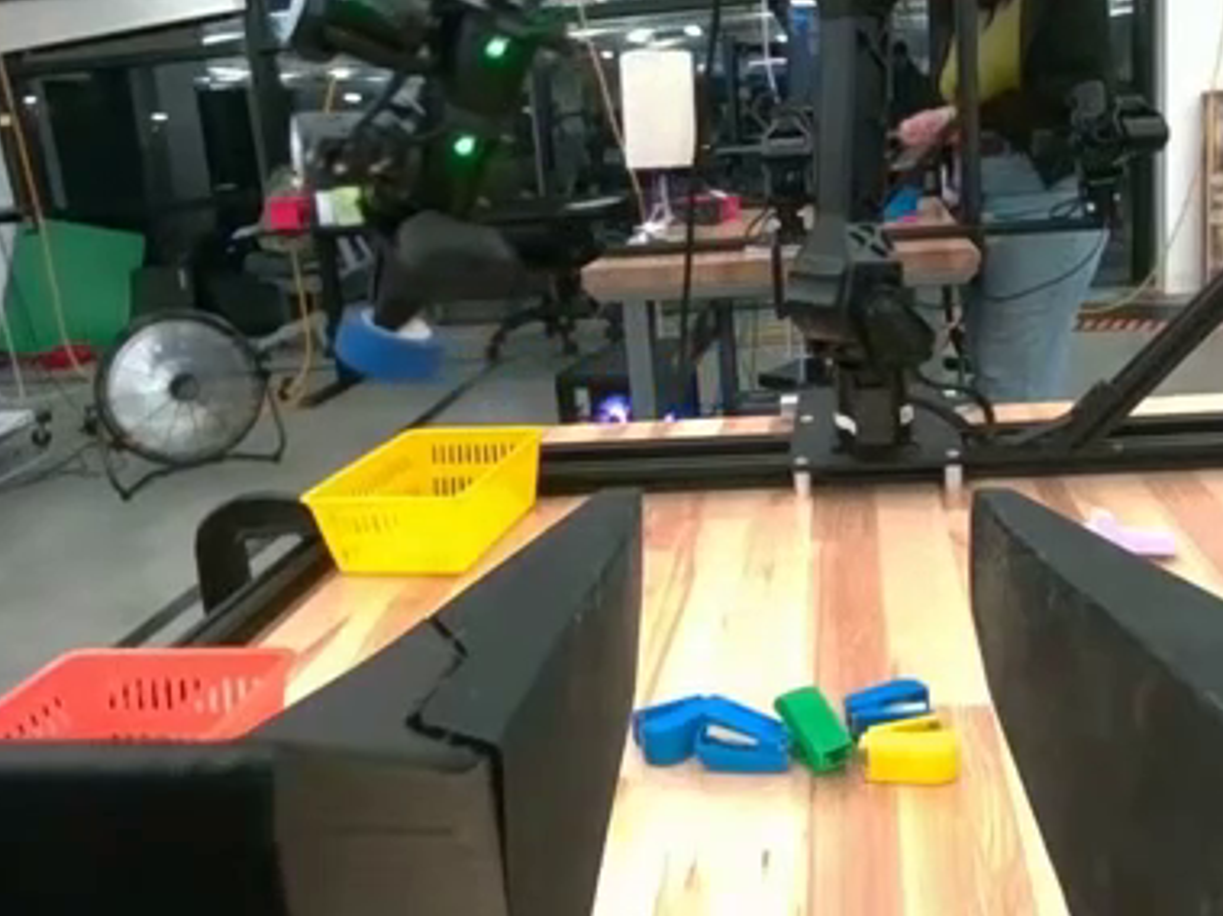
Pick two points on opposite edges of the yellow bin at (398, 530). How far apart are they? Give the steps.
Real size ≈ 15.2 cm
Edges: (308, 506), (534, 497)
Size in pixels = √((534 - 308)² + (506 - 497)²) = 226 px
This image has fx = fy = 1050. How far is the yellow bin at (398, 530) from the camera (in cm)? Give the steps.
Distance from the camera = focal length · real size / size in pixels = 1050 · 15.2 / 226 = 70.6 cm
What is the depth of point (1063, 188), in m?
1.986
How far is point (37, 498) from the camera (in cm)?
365.7
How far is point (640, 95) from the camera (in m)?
2.265
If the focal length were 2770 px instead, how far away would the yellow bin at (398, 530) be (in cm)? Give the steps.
Distance from the camera = focal length · real size / size in pixels = 2770 · 15.2 / 226 = 186.3 cm
